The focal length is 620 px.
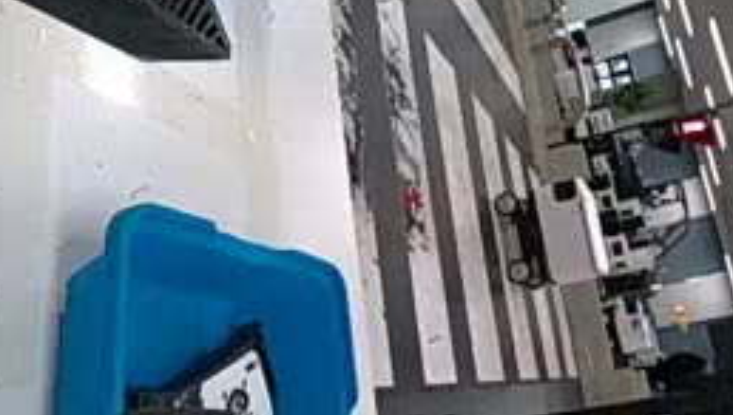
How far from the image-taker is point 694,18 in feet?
22.517

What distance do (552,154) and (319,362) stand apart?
6.959 m

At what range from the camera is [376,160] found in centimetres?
280.6

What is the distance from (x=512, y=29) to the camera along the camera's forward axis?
7153 millimetres

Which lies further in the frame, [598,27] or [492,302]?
[598,27]

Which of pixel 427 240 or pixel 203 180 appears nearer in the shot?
pixel 203 180

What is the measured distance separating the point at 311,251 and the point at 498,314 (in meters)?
3.546

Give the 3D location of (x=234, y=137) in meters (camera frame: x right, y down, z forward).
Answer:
(-0.118, -0.063, 0.591)

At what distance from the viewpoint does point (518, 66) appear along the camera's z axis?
7113mm

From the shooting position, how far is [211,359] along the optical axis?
451 millimetres

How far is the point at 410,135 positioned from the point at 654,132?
4619 millimetres

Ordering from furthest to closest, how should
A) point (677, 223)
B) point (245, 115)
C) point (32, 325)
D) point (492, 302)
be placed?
1. point (677, 223)
2. point (492, 302)
3. point (245, 115)
4. point (32, 325)

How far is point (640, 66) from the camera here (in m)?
7.321

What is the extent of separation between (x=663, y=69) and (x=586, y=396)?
405.6 centimetres

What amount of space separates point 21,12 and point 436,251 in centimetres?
289.5

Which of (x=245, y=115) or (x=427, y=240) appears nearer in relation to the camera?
(x=245, y=115)

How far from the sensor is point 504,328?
408.4cm

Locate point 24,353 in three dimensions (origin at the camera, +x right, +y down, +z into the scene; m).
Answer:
(-0.186, 0.081, 0.365)

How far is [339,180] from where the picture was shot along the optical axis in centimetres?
75.7

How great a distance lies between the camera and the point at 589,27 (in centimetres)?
756.4

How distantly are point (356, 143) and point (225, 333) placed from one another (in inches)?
86.43

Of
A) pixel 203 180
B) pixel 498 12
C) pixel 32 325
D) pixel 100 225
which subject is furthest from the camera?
pixel 498 12

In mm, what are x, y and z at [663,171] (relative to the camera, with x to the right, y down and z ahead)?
(4215, -516, 8282)
